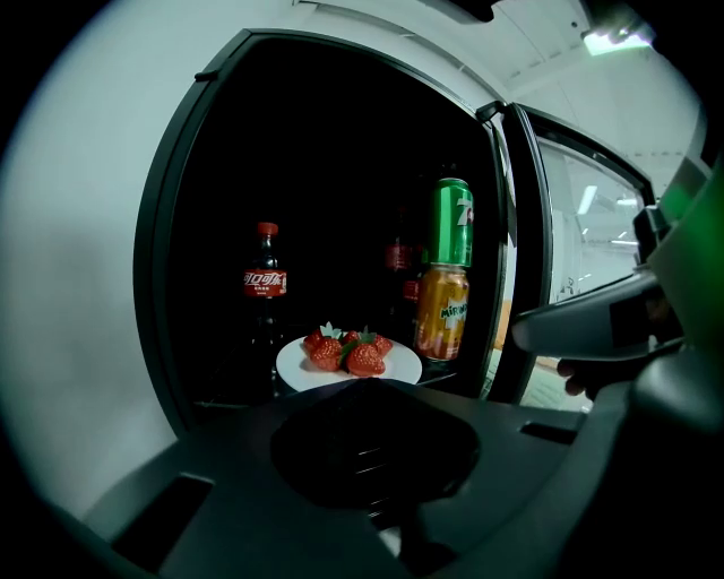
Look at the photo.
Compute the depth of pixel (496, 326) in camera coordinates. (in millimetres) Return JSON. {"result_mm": 210}
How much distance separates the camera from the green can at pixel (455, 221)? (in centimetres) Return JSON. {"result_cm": 18.0}
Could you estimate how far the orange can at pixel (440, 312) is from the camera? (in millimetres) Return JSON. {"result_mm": 197}
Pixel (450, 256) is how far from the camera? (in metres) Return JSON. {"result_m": 0.187}
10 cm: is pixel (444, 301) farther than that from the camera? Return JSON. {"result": true}
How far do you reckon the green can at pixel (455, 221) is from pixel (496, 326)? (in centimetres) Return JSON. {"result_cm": 16.2}
